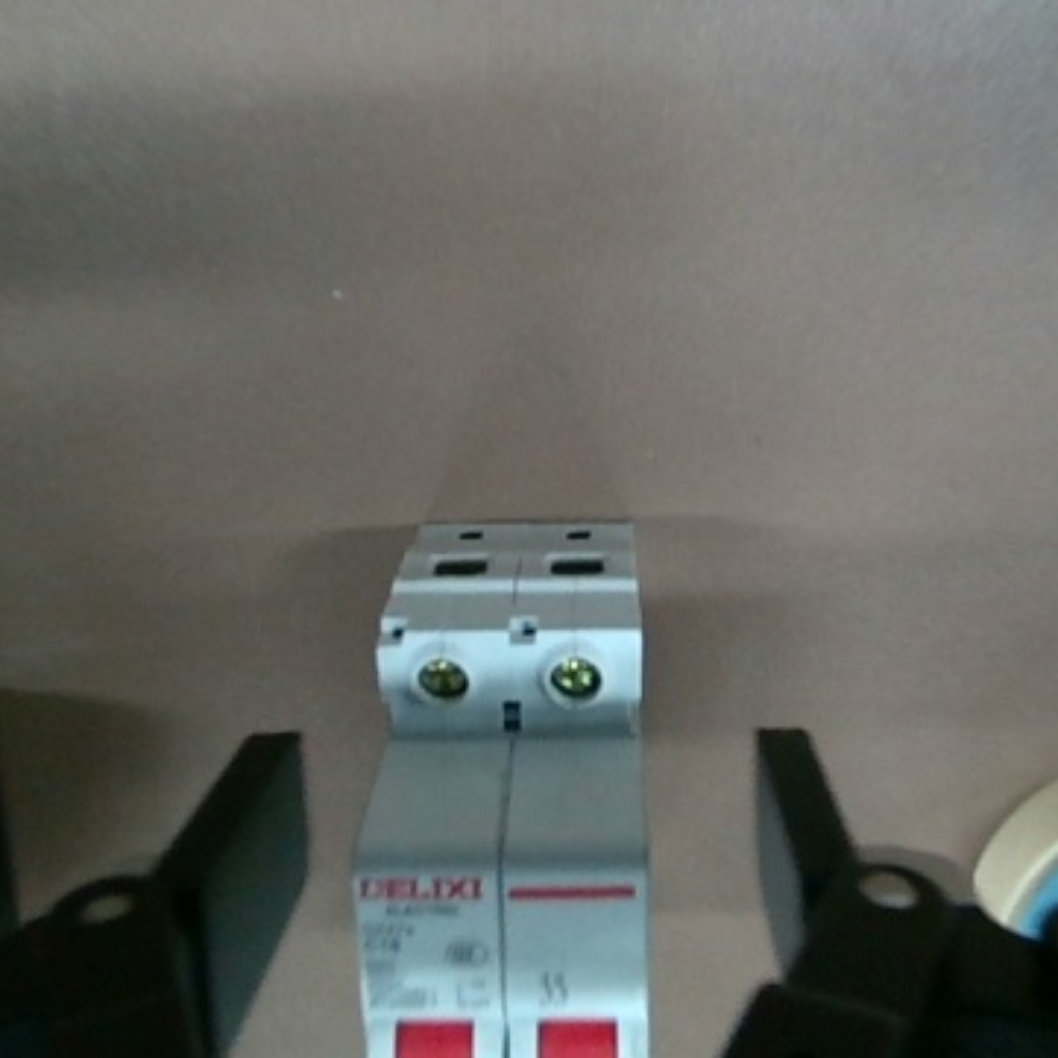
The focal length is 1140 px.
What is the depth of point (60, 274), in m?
0.182
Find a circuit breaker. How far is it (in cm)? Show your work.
Position in the image: (499, 857)
Endpoints: (373, 792), (643, 792)
Apparent size = 643 - 373 = 270 px
Physical size ≈ 3.5 cm
Distance = focal length · physical size / apparent size = 1140 · 3.5 / 270 = 14.8 cm
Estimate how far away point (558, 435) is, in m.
0.188
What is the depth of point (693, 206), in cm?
17.9
